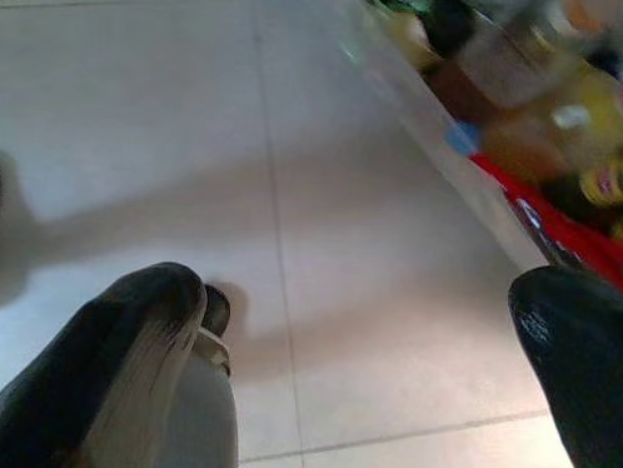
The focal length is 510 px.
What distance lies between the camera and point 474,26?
40.7cm

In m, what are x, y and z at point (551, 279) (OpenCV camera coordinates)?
(0.042, 0.008, 0.088)

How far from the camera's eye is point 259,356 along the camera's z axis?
62.5 cm

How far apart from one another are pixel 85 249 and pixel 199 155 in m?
0.173

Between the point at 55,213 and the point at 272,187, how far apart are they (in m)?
0.253

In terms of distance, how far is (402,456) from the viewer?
63.6cm

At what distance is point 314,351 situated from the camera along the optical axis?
0.628 m

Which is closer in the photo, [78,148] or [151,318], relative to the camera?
[151,318]

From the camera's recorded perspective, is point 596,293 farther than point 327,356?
No

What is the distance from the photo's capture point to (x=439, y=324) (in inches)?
25.12

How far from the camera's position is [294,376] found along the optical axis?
0.627 meters

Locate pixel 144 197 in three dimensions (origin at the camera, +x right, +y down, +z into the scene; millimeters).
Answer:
(-199, -44, 607)

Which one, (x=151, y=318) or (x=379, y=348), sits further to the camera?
(x=379, y=348)

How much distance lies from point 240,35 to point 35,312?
0.407 m

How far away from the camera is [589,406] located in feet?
0.248

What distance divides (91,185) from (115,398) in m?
0.585

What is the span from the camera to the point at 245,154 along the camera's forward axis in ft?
2.055
